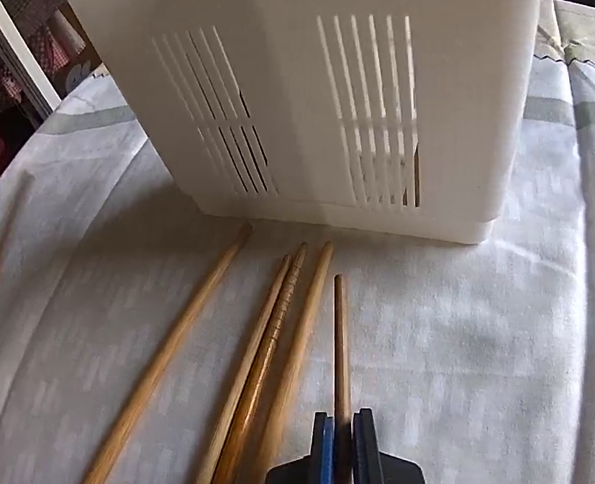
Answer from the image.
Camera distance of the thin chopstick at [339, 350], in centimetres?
14.6 cm

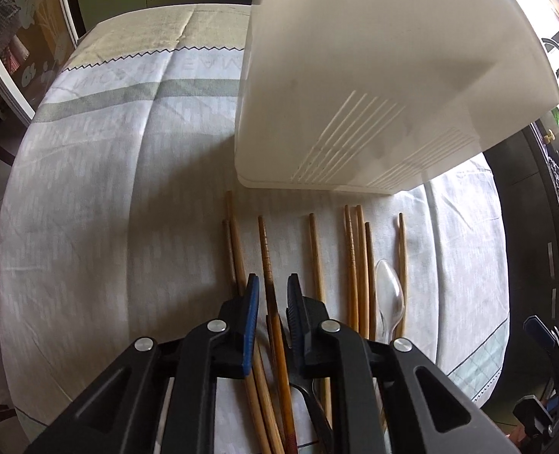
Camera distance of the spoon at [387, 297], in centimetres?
15.5 cm

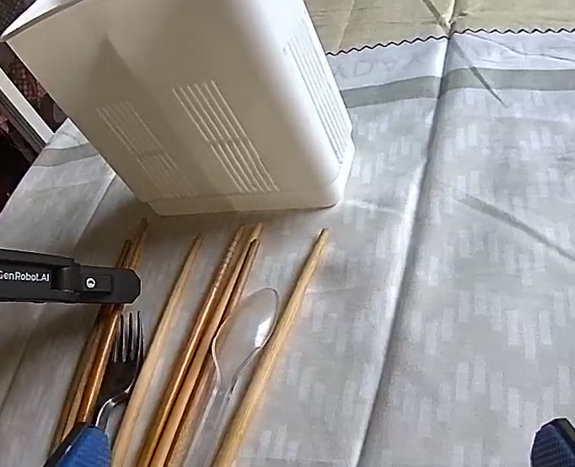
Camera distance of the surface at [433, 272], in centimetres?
23.1 cm

